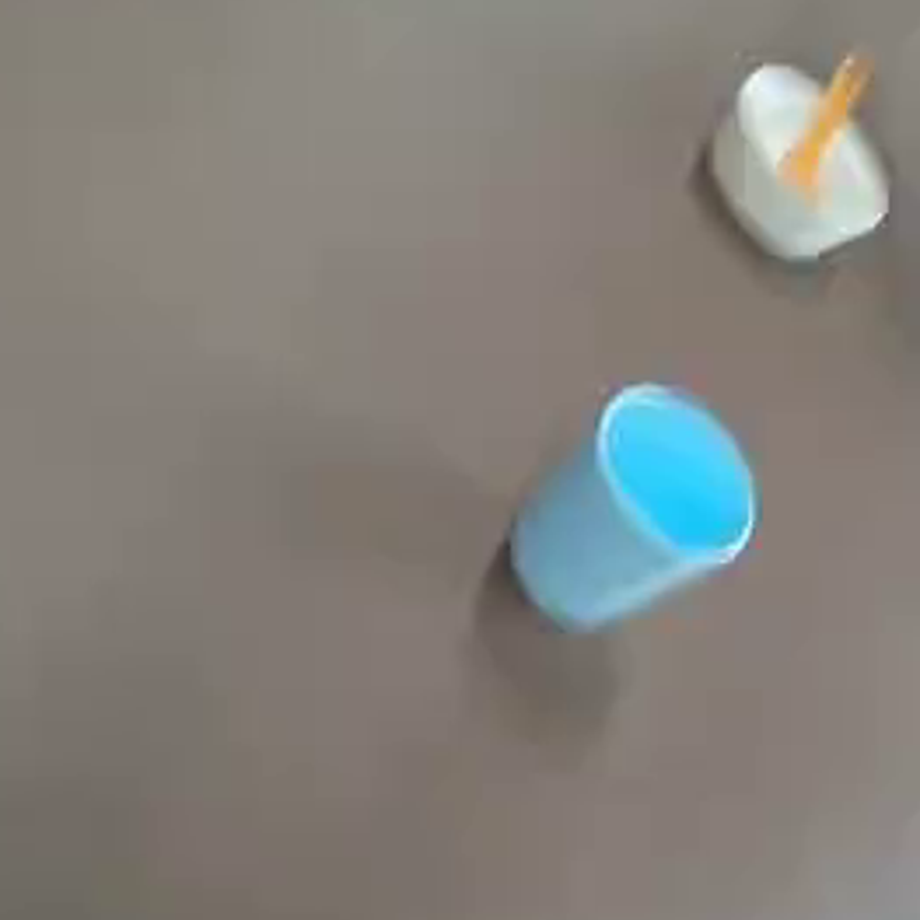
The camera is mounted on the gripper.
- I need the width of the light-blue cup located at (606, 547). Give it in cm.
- The real width of the light-blue cup located at (606, 547) is roughly 7.1 cm.
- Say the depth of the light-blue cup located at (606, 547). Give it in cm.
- The light-blue cup located at (606, 547) has a depth from the camera of 53.2 cm.
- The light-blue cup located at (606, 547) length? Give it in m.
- The estimated length of the light-blue cup located at (606, 547) is 0.106 m.
